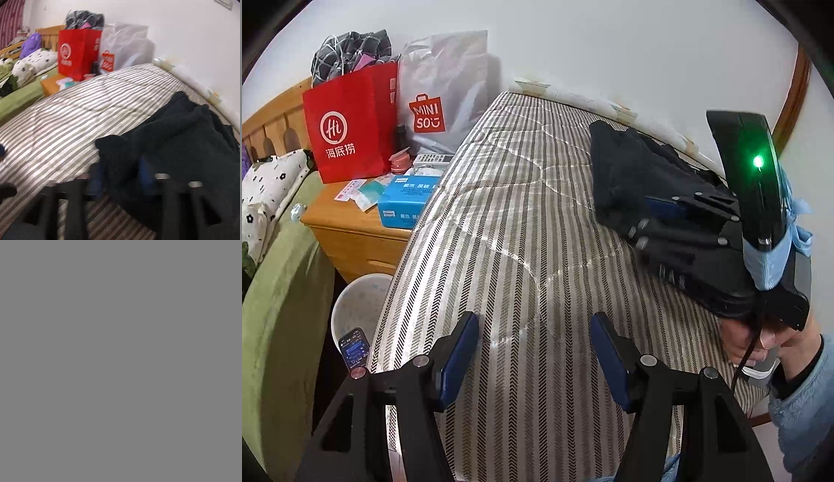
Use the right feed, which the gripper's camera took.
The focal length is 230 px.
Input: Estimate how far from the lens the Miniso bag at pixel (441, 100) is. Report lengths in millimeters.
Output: 373 mm from the camera.
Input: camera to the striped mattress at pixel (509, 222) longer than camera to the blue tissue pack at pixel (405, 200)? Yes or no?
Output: No.
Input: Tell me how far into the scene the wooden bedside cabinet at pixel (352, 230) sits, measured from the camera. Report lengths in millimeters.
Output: Looks like 329 mm.
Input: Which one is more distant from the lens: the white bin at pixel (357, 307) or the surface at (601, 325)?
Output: The white bin at pixel (357, 307), by depth.
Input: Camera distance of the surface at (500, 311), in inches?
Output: The surface at (500, 311) sits about 4.9 in away.
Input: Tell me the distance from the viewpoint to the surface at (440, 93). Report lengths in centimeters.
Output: Around 36.3 cm.
